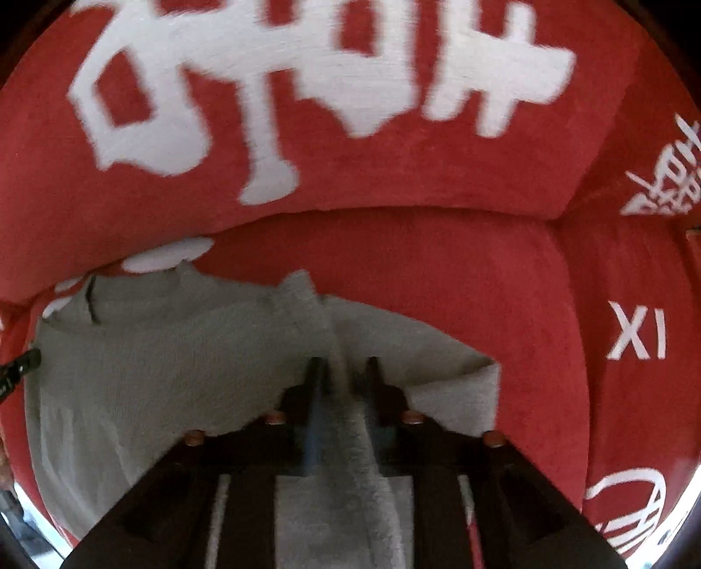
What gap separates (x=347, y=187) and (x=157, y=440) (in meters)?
0.17

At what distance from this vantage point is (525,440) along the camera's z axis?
0.12 metres

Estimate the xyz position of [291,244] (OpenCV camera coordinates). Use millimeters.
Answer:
(-32, -30, 146)

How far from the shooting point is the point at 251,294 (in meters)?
0.13

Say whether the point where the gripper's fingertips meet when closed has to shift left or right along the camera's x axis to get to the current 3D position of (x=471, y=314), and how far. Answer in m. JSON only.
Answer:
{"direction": "right", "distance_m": 0.067}

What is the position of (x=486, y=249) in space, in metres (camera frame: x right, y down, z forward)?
(0.084, -0.030, 0.147)

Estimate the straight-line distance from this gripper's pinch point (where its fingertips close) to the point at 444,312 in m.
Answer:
0.06

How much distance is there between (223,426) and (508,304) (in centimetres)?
16.5

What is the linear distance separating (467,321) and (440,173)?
0.08 m

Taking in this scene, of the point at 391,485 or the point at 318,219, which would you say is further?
the point at 318,219

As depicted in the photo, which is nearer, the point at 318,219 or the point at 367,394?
the point at 367,394

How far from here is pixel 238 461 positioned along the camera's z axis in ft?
0.20

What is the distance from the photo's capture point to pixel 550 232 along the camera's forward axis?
0.16m

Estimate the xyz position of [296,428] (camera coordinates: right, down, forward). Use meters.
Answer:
(-0.016, 0.039, 0.074)

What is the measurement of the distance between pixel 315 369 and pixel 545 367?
0.14 metres

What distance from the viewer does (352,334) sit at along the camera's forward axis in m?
0.12

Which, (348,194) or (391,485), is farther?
(348,194)

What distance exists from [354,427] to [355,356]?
0.107 ft

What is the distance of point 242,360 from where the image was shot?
0.12 metres

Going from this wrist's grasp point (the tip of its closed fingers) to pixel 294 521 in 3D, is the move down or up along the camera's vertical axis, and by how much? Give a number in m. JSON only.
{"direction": "down", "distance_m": 0.061}

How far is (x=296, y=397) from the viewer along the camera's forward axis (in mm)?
89

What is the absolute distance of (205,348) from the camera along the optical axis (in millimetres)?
119

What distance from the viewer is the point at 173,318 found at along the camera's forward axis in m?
0.13

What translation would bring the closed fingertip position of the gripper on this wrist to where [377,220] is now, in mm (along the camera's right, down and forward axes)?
(15, -81, 21)
